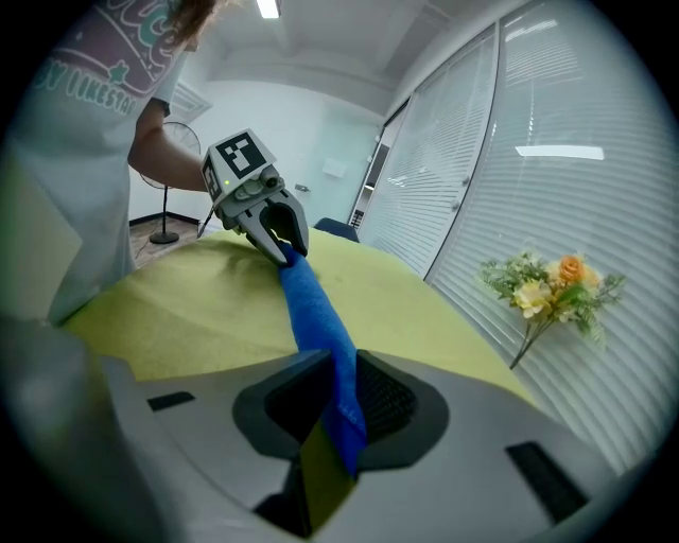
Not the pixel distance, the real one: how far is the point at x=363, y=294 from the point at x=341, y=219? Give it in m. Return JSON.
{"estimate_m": 2.212}

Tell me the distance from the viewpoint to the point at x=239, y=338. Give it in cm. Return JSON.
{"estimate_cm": 12.0}

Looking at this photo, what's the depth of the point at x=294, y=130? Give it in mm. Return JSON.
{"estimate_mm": 1762}

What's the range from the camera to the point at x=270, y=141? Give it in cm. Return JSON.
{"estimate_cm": 178.6}

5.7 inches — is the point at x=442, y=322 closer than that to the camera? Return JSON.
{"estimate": false}

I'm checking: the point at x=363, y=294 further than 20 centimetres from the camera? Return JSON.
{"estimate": true}

